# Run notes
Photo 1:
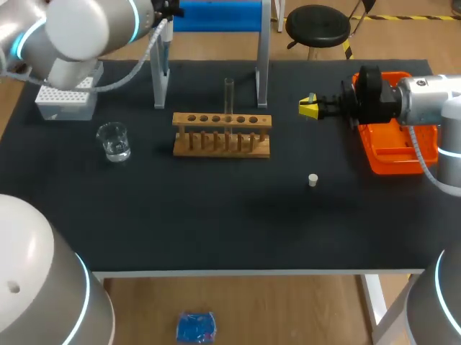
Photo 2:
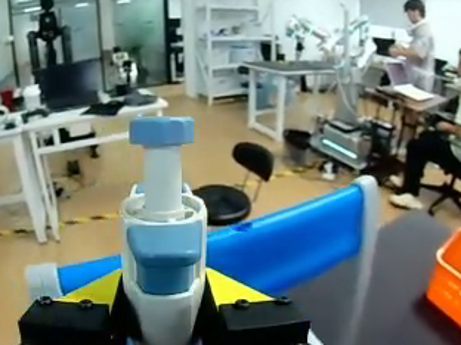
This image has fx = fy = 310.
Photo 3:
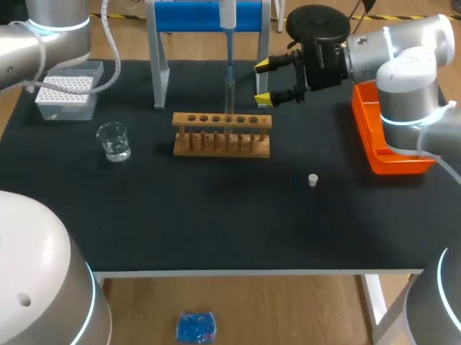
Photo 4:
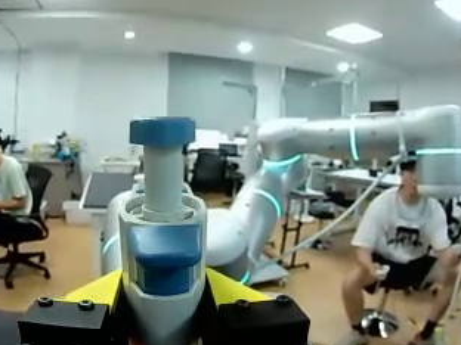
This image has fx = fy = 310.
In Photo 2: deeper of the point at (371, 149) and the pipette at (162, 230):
The point at (371, 149).
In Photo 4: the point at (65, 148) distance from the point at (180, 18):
2.248 metres.
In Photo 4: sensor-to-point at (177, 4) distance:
3.247 metres.
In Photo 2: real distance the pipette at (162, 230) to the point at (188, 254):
0.010 metres.
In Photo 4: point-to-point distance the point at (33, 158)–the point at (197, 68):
3.282 metres.
